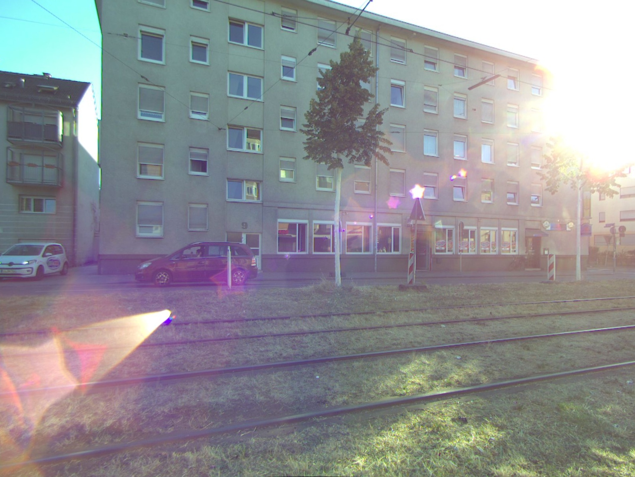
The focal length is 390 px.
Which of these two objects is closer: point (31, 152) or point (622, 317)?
point (622, 317)

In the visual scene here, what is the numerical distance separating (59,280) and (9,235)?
18.8 metres

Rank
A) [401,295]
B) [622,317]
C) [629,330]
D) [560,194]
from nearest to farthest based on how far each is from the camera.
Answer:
1. [629,330]
2. [622,317]
3. [401,295]
4. [560,194]

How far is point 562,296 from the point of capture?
37.0ft

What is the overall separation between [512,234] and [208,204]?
22104mm

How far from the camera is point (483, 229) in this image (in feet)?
105

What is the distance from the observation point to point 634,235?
47402 mm

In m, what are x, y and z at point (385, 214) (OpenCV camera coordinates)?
(4.21, -1.42, 24.39)

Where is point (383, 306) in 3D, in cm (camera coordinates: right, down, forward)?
(155, 152, 910)

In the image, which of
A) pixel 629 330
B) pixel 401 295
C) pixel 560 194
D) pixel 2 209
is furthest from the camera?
pixel 560 194

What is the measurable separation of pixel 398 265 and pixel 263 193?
31.7 ft

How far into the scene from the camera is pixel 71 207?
29.9m

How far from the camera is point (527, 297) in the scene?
36.7 feet

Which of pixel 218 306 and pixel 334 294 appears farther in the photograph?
pixel 334 294

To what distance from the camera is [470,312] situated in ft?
27.4

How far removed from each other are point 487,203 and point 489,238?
2.43 metres

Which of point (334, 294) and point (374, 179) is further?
point (374, 179)

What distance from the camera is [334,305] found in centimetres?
923

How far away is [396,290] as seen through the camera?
37.0 ft

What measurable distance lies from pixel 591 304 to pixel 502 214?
19.7m

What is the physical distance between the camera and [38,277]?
1541cm

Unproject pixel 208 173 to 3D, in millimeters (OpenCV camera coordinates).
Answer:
(-5539, -3194, 19857)

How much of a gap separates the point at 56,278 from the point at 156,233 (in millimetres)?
4645
